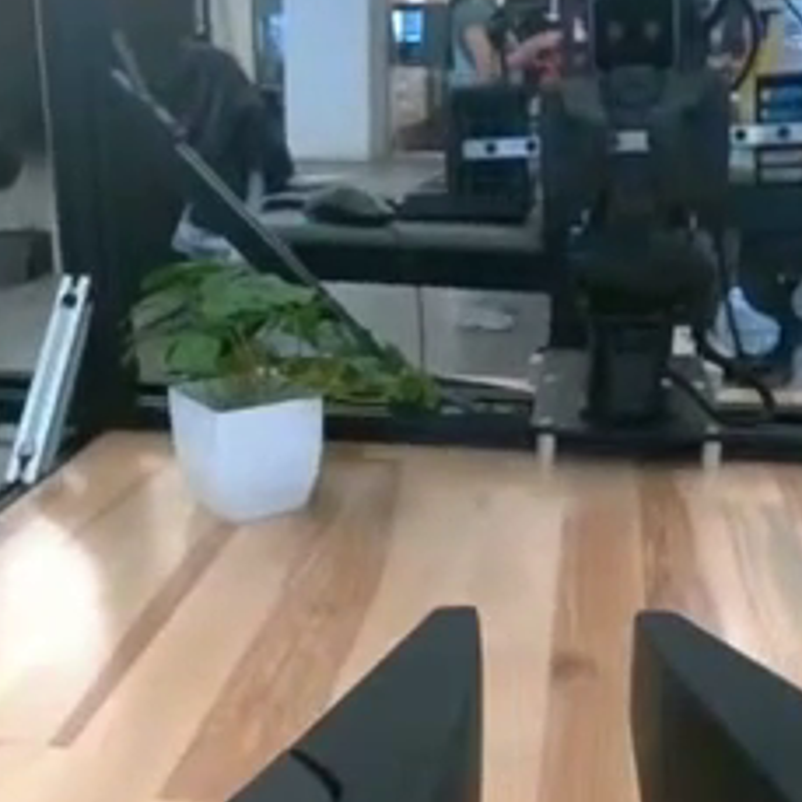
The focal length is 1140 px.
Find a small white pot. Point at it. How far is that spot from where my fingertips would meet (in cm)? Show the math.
Where the fingertips would meet: pixel (559, 662), depth ≈ 10.9 cm
Small white pot: pixel (246, 453), depth ≈ 63.0 cm
Ahead = object depth - fingertip depth = 63.0 - 10.9 = 52.1 cm
Right of the fingertips ≈ -12.2 cm
Down from the fingertips ≈ -2.7 cm
Straight-line distance = √(ahead² + right² + down²) = √(52.1² + (-12.2)² + (-2.7)²) = 53.6 cm
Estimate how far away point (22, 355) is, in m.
0.851
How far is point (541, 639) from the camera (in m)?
0.515
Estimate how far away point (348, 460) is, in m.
0.742
